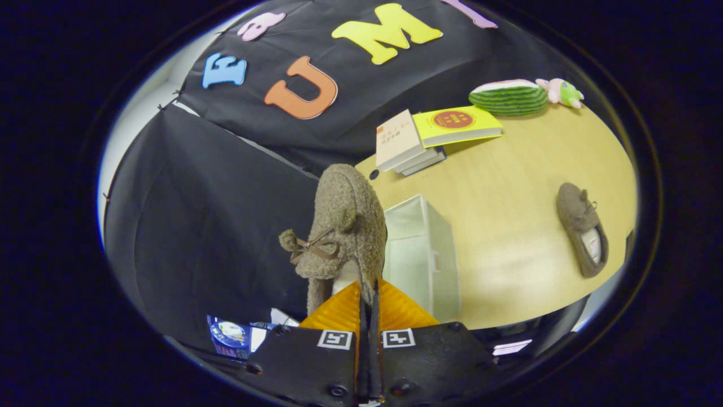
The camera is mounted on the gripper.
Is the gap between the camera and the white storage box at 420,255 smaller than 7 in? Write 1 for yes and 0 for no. 0
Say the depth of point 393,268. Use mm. 505
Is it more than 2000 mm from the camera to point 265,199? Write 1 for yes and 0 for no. 0
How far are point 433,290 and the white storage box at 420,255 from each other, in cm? 23.4
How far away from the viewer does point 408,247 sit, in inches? 19.9
